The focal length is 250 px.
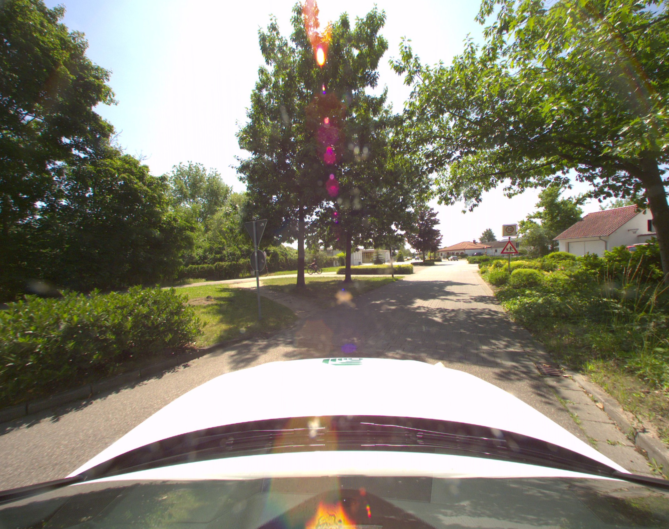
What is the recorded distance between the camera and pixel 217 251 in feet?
88.7

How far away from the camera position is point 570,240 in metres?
24.5

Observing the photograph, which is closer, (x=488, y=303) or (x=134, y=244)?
(x=488, y=303)

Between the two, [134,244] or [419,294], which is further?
[134,244]

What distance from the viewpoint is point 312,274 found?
2419 centimetres

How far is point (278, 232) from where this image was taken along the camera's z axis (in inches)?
458

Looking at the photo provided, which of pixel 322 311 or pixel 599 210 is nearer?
pixel 322 311

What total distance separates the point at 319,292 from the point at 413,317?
619 cm

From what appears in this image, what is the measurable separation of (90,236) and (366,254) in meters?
57.1

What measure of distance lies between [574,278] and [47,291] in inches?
876

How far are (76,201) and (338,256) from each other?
116 ft

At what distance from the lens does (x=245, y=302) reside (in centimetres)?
971

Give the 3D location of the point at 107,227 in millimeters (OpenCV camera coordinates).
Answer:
(-12833, -1923, 13859)

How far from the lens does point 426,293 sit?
416 inches

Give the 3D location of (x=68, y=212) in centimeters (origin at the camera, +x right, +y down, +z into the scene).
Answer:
(-1512, -277, 1400)

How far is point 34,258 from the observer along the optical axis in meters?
11.7

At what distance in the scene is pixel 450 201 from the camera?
11.8 m

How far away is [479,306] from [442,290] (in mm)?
3607

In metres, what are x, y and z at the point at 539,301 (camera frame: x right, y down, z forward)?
(4.45, 0.85, 5.55)

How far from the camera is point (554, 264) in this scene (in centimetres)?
1529

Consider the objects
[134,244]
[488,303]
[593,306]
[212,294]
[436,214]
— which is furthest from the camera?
[436,214]

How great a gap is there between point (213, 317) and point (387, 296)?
6.35 m

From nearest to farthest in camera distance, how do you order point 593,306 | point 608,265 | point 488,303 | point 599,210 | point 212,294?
point 593,306 → point 488,303 → point 608,265 → point 212,294 → point 599,210
